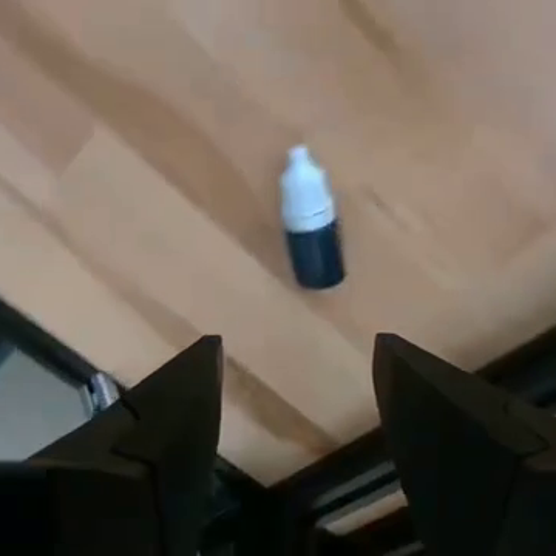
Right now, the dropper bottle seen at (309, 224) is 6.9cm from the gripper tips.
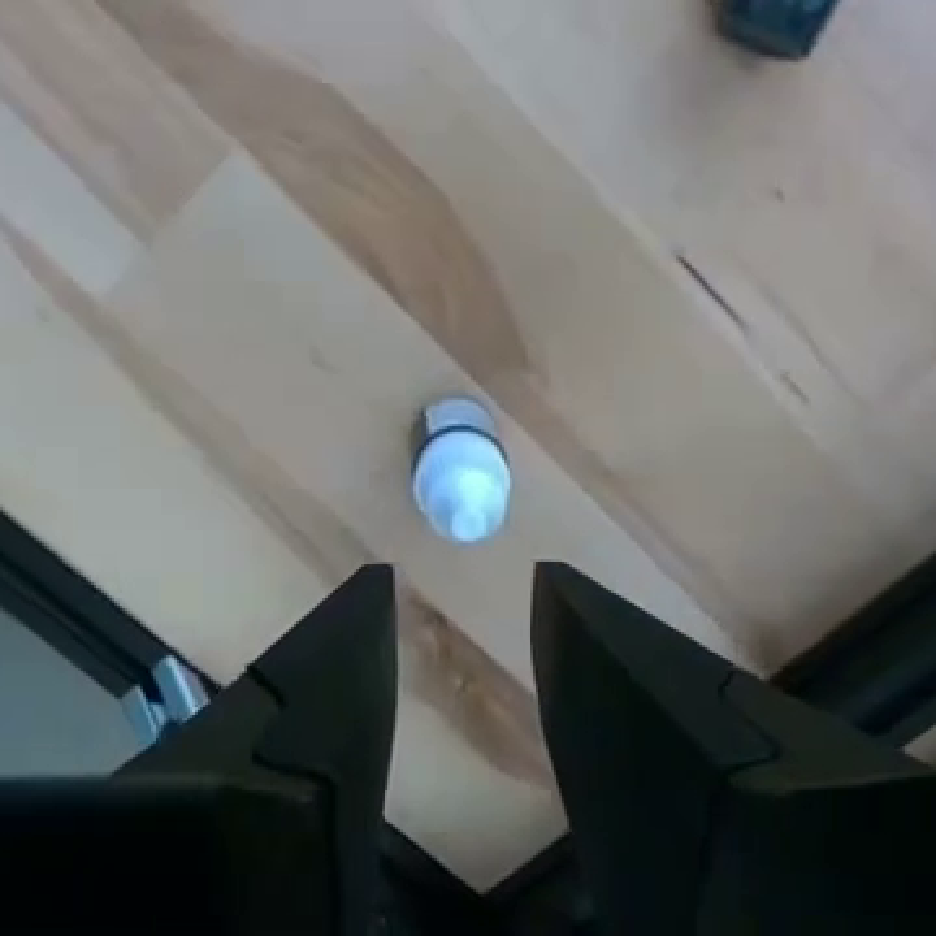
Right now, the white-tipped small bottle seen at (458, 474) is 4.9cm from the gripper tips.
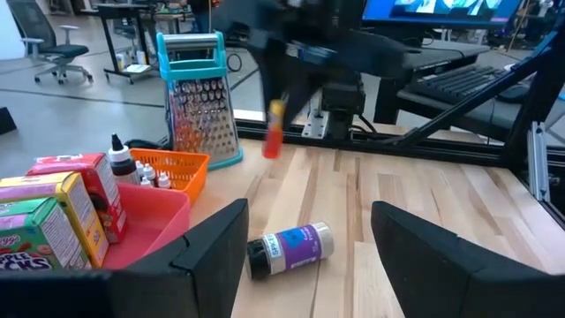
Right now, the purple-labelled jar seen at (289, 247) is 24.8cm from the gripper tips.
